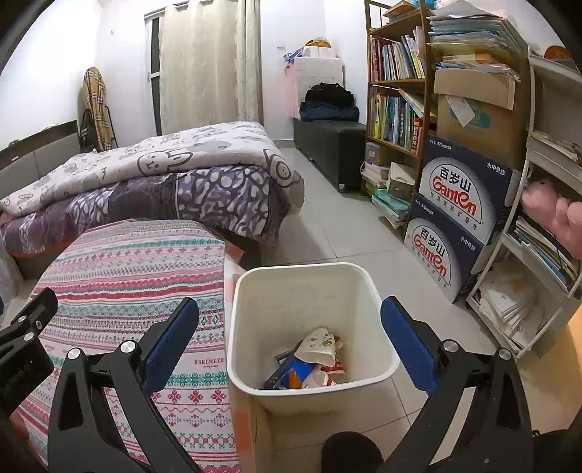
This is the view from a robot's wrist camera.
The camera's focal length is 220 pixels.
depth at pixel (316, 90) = 1649 millimetres.
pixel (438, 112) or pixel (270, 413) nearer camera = Pixel (270, 413).
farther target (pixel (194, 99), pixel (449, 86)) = Pixel (194, 99).
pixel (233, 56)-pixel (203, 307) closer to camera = Pixel (203, 307).
